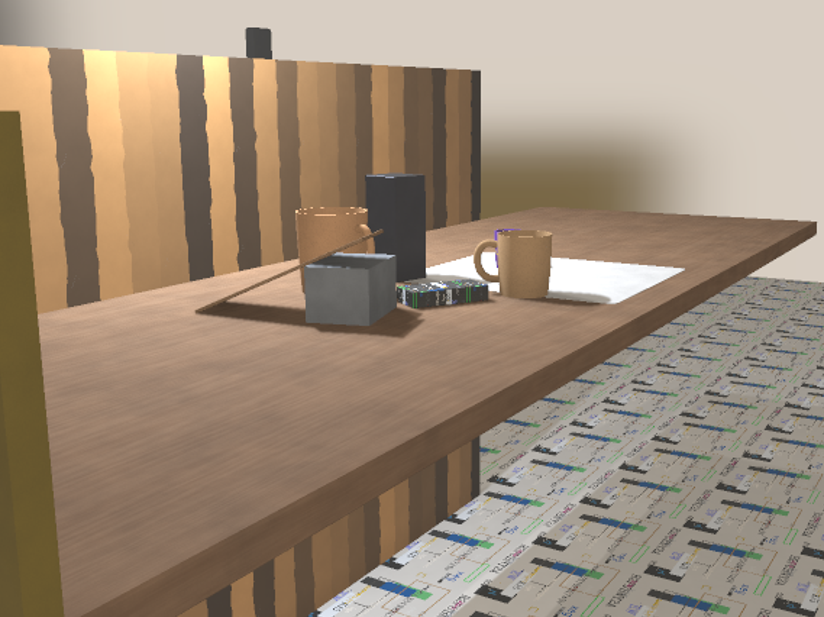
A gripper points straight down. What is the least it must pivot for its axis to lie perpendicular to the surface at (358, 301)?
90 degrees
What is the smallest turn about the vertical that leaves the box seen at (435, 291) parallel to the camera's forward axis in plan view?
65 degrees
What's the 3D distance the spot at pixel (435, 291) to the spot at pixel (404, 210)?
189 mm
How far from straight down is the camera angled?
78 degrees
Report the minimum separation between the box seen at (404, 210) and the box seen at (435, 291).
115 mm
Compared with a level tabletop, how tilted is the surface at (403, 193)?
90 degrees
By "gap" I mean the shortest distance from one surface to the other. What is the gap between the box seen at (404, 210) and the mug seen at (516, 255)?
121 mm
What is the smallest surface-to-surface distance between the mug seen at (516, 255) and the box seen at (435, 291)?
13 mm
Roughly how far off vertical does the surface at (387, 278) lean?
0 degrees
